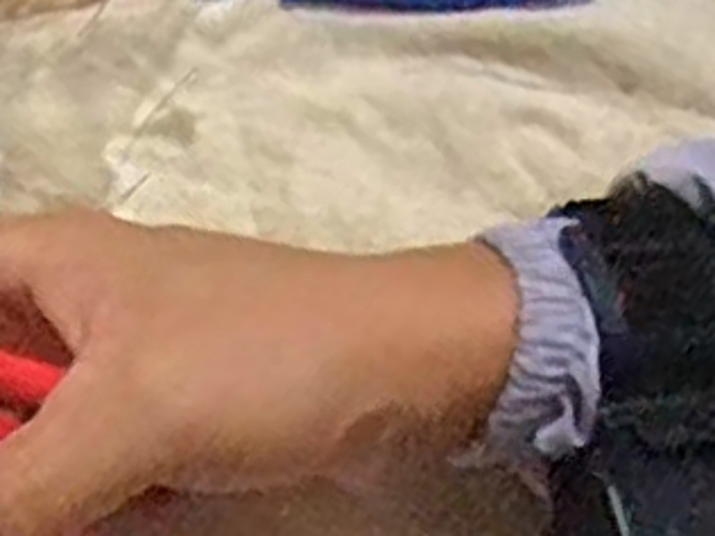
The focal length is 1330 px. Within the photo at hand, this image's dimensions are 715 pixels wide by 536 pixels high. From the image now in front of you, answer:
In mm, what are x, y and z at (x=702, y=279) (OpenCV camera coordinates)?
(74, 2, 291)

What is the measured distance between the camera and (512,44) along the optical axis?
38.8 centimetres

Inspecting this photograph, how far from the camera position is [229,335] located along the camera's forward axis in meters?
0.261

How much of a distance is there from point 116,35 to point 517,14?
0.116 meters

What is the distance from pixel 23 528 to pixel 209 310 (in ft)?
0.181

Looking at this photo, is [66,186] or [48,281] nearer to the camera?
[48,281]

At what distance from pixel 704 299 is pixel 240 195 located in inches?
5.37

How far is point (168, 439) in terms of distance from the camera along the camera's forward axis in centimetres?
25.4

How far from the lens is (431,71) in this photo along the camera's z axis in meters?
0.387

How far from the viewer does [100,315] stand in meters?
0.268

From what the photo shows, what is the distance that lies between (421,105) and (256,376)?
0.485ft

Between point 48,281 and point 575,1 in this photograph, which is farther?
point 575,1

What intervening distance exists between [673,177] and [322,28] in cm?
12.9

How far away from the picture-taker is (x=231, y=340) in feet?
0.853

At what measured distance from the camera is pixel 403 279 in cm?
28.4

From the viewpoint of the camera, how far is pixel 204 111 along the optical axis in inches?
14.86

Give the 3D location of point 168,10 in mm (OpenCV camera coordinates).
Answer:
(-55, -75, 384)

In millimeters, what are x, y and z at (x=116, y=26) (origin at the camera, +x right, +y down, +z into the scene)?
(-70, -70, 381)

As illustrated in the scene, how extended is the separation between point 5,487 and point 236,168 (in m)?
0.144

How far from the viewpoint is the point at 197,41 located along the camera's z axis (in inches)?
15.10
